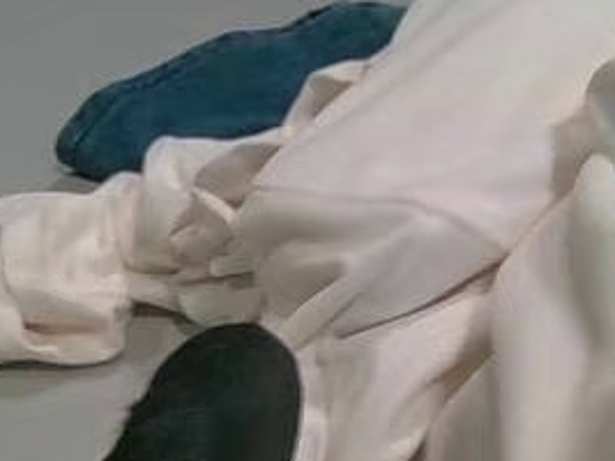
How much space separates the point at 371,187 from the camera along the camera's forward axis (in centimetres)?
20.1

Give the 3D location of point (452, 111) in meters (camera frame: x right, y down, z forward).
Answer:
(0.033, -0.026, 0.212)

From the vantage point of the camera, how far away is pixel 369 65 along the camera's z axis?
283mm

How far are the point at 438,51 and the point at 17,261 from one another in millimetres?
151

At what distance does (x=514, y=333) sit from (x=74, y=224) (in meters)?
0.206

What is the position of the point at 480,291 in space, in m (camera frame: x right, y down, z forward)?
(0.032, 0.011, 0.169)

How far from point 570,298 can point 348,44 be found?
274 millimetres

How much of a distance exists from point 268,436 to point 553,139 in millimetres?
116

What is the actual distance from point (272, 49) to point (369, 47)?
0.133ft

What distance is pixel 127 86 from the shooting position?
0.387m

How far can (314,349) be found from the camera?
18.8 centimetres

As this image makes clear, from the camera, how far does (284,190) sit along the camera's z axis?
218 millimetres

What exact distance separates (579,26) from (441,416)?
11.8 centimetres

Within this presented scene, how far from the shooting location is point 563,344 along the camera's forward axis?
0.440ft

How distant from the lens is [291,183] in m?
0.218

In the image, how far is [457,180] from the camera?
0.189 meters

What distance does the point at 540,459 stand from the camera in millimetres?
120

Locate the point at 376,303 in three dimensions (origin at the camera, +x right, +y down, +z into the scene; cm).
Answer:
(1.4, 1.4, 18.1)
